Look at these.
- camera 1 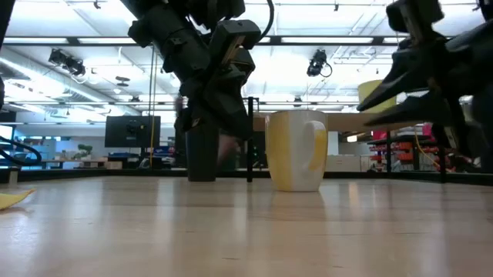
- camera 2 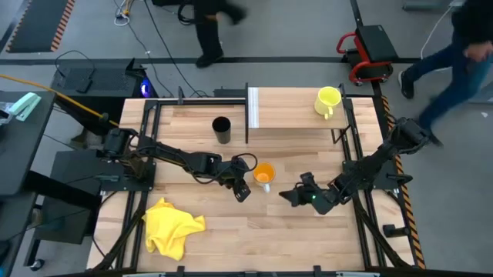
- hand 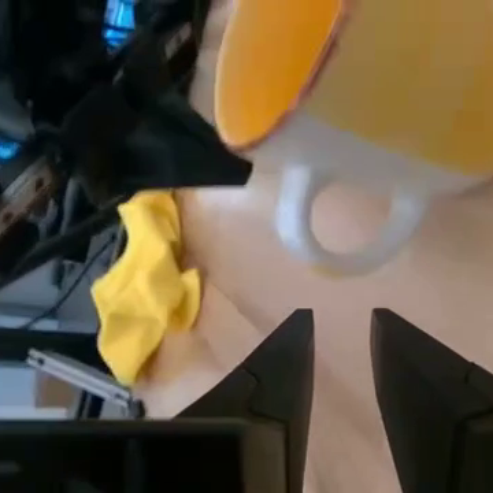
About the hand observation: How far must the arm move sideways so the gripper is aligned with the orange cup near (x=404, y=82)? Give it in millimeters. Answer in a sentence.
Seen from the wrist camera, the orange cup near (x=404, y=82) is offset from the fingertips by 16 millimeters right.

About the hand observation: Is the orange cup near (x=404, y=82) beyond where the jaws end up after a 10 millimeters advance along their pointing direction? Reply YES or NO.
YES

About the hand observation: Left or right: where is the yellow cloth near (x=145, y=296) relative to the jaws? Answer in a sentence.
To center on the yellow cloth near (x=145, y=296), the arm must translate left.

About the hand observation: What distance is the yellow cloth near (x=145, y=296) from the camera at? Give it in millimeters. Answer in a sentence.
The depth of the yellow cloth near (x=145, y=296) is 417 millimeters.

